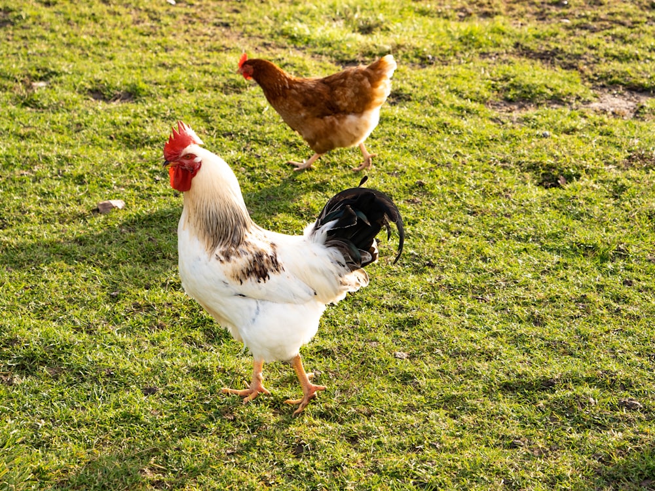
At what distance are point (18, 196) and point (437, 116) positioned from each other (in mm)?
4994

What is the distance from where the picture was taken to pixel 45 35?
29.6 ft

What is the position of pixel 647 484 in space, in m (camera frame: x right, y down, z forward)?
(2.00, 1.49, 3.82)

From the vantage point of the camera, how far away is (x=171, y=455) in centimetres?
397

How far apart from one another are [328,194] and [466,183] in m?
1.54

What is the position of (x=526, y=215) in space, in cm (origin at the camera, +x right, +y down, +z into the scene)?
(204, -31, 627)

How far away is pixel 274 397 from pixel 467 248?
2450mm

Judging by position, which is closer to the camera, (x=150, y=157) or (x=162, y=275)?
(x=162, y=275)

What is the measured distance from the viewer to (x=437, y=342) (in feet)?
16.0

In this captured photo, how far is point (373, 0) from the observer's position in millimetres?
10750

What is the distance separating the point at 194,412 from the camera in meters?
4.30

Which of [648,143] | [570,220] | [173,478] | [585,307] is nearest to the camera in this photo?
[173,478]

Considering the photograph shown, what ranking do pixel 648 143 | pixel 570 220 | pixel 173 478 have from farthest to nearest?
pixel 648 143, pixel 570 220, pixel 173 478

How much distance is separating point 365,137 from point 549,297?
268 centimetres

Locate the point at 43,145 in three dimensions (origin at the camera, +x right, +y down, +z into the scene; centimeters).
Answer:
(-319, -112, 688)

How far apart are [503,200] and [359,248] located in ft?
9.34

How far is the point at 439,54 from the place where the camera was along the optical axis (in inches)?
369

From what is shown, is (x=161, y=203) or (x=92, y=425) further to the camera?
(x=161, y=203)

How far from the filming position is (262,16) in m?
10.2

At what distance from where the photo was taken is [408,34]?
32.1ft

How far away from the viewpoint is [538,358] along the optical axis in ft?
15.5

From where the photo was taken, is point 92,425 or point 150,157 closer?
point 92,425

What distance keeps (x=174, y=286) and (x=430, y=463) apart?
2647mm
